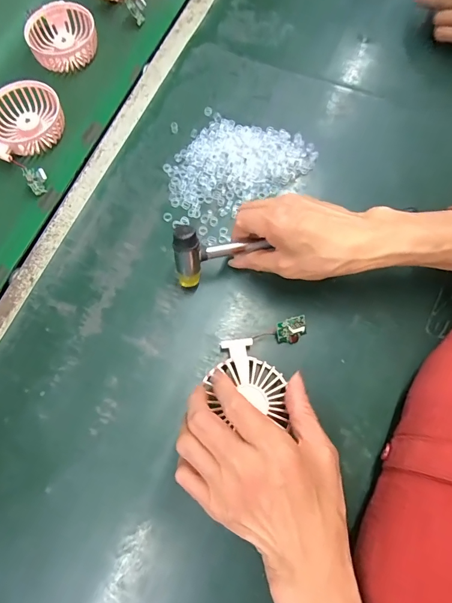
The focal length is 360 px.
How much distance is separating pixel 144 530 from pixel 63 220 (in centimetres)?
32.4

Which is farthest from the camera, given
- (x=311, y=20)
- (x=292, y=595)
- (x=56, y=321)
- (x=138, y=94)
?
(x=311, y=20)

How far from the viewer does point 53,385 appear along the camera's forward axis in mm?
334

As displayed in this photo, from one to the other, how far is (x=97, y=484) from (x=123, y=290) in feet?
0.612

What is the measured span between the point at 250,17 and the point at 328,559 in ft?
1.977

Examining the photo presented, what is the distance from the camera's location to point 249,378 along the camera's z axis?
0.320 m

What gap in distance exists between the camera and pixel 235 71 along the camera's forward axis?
1.553 feet

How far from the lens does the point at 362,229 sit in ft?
1.030

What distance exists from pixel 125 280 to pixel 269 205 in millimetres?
163

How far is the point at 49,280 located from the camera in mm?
366

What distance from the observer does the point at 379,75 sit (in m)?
0.482

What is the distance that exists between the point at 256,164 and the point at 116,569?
41.8 cm

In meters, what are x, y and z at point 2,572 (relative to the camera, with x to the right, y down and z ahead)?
(-0.191, 0.232, 0.281)

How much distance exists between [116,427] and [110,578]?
12.1cm

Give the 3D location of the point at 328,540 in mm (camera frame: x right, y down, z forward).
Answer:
(65, 157, 240)

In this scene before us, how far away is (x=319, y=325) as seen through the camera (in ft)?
1.240

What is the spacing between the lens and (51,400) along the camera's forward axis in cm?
32.9

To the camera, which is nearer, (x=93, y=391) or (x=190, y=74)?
(x=93, y=391)

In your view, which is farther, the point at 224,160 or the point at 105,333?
the point at 224,160

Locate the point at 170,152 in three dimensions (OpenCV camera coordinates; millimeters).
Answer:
(-68, -173, 429)

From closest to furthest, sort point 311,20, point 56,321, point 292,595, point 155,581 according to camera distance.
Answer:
point 292,595
point 155,581
point 56,321
point 311,20

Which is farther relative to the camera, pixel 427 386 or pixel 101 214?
pixel 101 214

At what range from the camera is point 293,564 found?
0.241 metres
